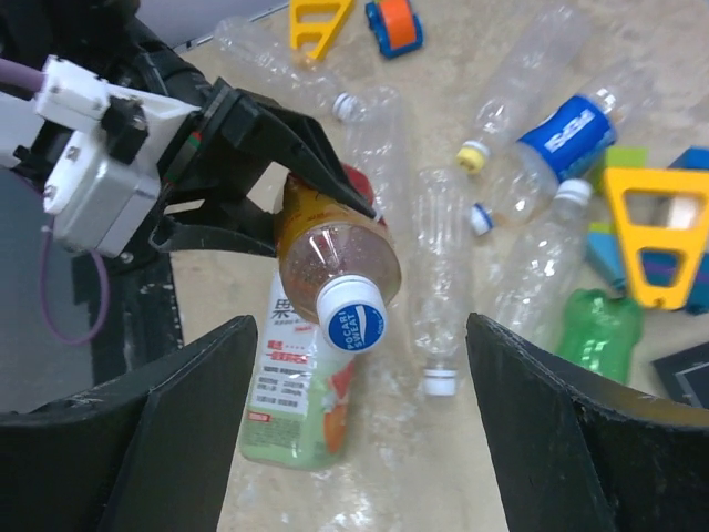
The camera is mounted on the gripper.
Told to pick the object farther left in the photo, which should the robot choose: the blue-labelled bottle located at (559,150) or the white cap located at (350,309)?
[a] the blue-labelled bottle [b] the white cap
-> [b]
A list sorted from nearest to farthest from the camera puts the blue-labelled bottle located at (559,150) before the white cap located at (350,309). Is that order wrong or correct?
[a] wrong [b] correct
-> [a]
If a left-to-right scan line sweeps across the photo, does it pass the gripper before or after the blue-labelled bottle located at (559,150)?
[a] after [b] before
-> [b]
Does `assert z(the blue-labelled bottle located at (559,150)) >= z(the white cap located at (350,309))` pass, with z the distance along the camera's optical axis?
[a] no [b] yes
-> [b]
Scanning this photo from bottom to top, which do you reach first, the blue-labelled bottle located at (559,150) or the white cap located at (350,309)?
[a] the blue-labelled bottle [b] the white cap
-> [b]
